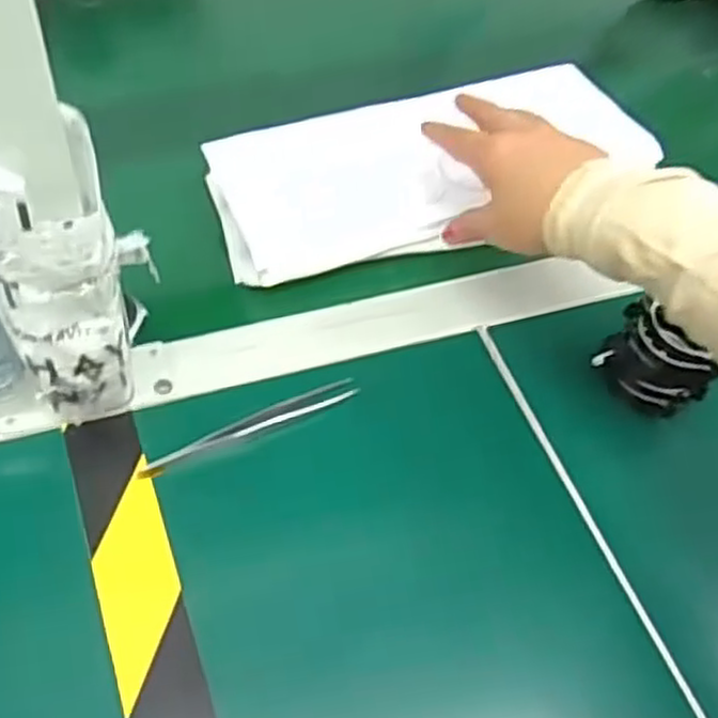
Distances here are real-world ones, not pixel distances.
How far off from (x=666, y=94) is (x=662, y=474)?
549mm

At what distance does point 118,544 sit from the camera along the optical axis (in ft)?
1.180

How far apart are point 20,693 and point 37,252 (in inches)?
28.54

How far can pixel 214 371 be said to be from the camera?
0.438 meters

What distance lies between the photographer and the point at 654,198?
0.367 metres

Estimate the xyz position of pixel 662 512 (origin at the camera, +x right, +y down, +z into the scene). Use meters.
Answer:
(0.162, 0.087, 0.440)

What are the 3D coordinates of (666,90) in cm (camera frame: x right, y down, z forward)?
(29.7, -25.9, 86.3)

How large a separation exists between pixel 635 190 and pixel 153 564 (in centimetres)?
27.8

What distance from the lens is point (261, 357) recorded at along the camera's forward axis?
1.471 ft

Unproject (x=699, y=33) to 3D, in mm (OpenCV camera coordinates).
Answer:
(309, -296, 821)

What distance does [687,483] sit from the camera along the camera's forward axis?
16.91 inches

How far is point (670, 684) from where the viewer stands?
0.366m

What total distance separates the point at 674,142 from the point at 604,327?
0.479 meters

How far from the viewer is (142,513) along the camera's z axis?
1.214 ft

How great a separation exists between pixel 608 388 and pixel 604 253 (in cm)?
11.7

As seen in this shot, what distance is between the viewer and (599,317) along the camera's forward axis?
470mm

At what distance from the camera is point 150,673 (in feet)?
1.070

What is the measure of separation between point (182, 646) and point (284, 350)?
183mm
